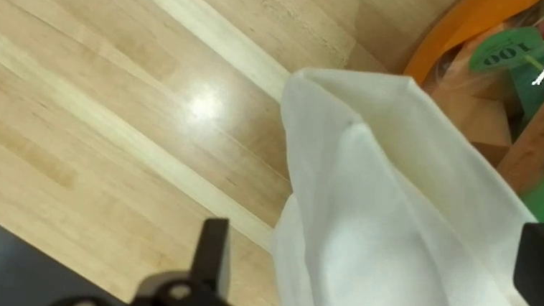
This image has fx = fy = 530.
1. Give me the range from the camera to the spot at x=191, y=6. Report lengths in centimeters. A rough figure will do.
40 centimeters
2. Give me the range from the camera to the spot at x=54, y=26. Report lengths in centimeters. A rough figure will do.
43 centimeters
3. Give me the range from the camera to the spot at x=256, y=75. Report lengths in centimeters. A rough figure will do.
42 centimeters
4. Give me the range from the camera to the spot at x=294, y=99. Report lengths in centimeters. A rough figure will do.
24 centimeters
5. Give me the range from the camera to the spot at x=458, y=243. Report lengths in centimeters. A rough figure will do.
16 centimeters
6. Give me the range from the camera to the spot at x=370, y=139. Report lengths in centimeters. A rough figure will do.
17 centimeters
